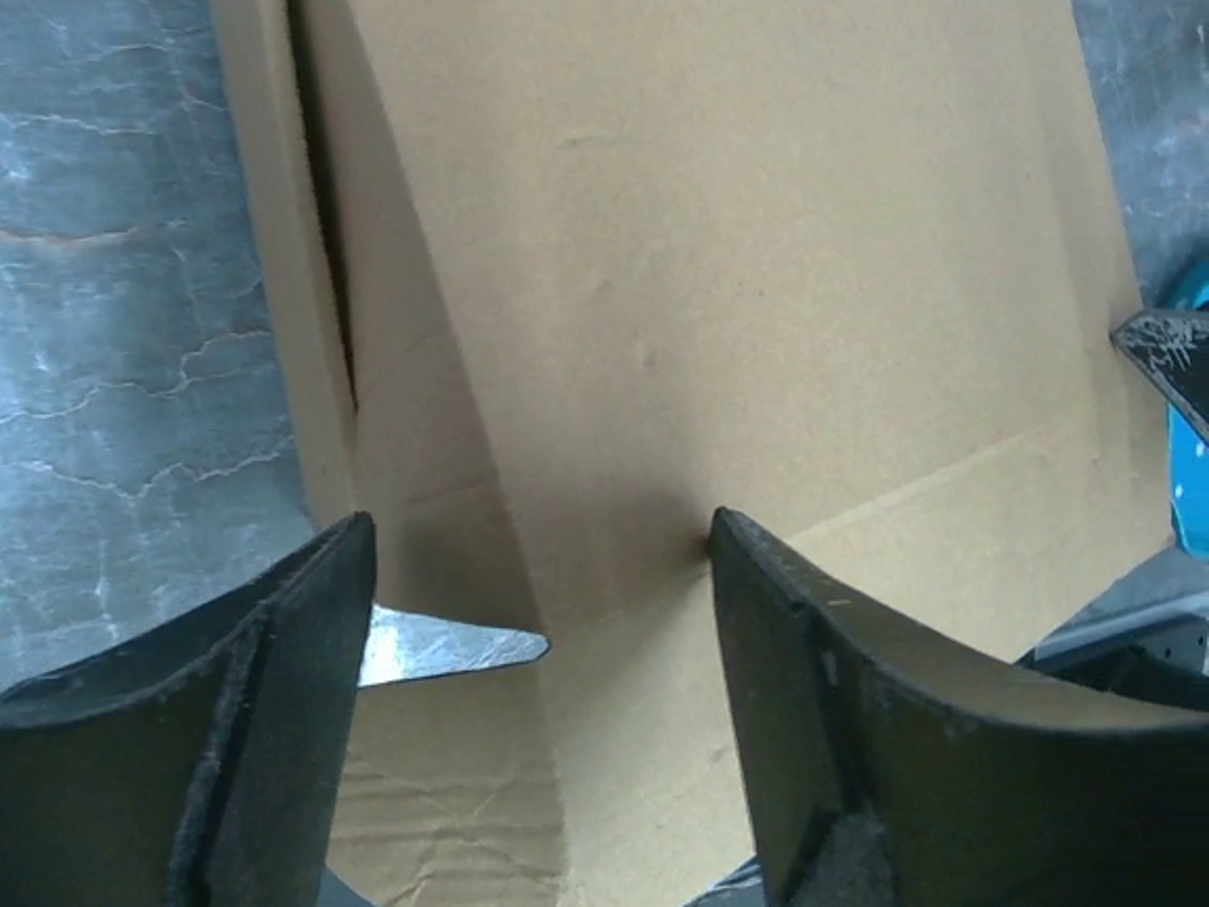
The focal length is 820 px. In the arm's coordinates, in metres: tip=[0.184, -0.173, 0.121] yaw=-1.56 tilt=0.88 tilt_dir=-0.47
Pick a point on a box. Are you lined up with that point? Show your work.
Box: at (656, 223)
Where the gripper would land if lowered straight down: (541, 532)
Offset right in the picture ~ 0.027 m
Offset up in the picture ~ 0.056 m
Picture right, in the arm's axes = (cos(yaw), sin(yaw)) = (cos(-1.56), sin(-1.56)) = (0.011, -1.000)
Picture up, in the arm's axes = (-sin(yaw), cos(yaw)) = (1.000, 0.011)
Move = offset right * picture right + offset up * picture up = 0.027 * (0.011, -1.000) + 0.056 * (1.000, 0.011) = (0.056, -0.026) m
Target = tip + move = (0.184, -0.173) + (0.056, -0.026) = (0.240, -0.199) m
Length of the move = sqrt(0.056**2 + (-0.026)**2) = 0.062 m
Lined up (within 0.02 m)? 0.062 >= 0.02, so no
